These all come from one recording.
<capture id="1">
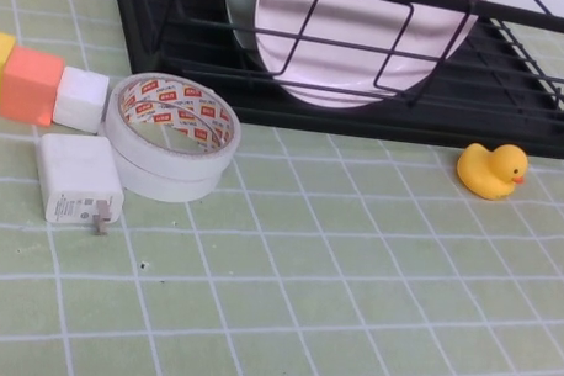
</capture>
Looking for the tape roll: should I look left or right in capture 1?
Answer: left
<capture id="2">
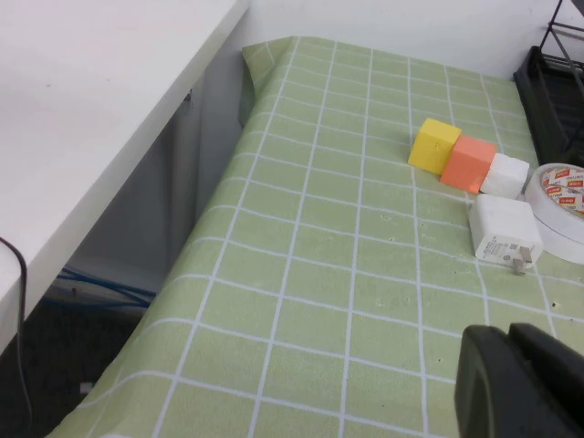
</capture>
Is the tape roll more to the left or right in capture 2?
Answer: right
